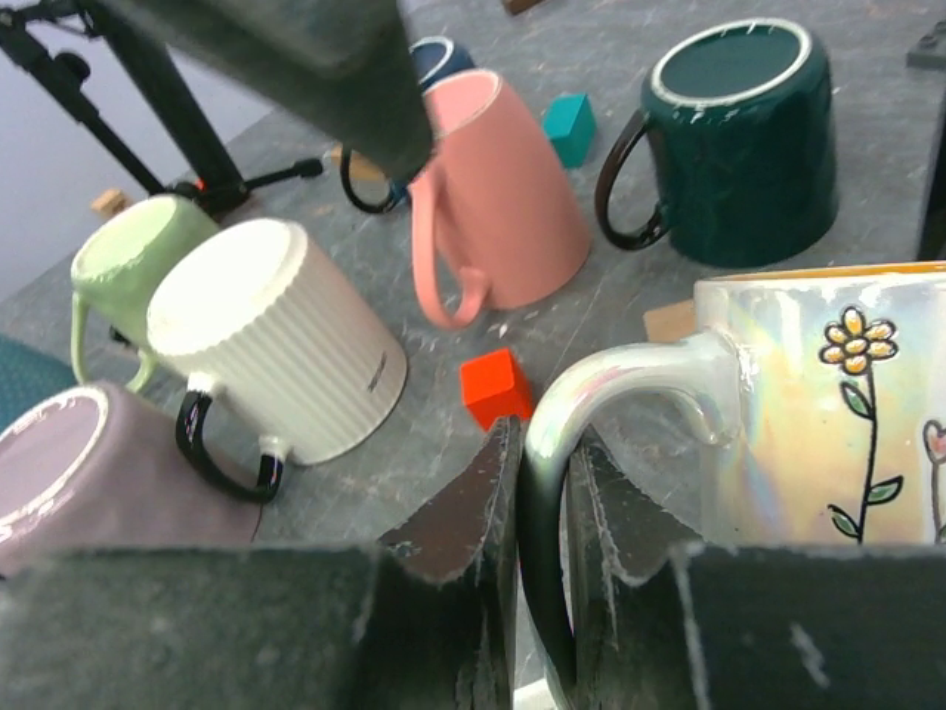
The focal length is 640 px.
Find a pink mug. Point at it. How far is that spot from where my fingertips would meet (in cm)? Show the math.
Where the fingertips would meet: pixel (545, 429), depth ≈ 15.0 cm
Pink mug: pixel (497, 215), depth ≈ 31.4 cm
Forward = object depth − fingertip depth = 31.4 − 15.0 = 16.4 cm
Right of the fingertips ≈ -2.6 cm
Down from the fingertips ≈ -8.6 cm
Total distance = √(forward² + right² + down²) = √(16.4² + (-2.6)² + (-8.6)²) = 18.7 cm
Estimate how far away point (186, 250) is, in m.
0.373
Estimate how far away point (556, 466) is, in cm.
11.8
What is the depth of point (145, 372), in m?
0.412
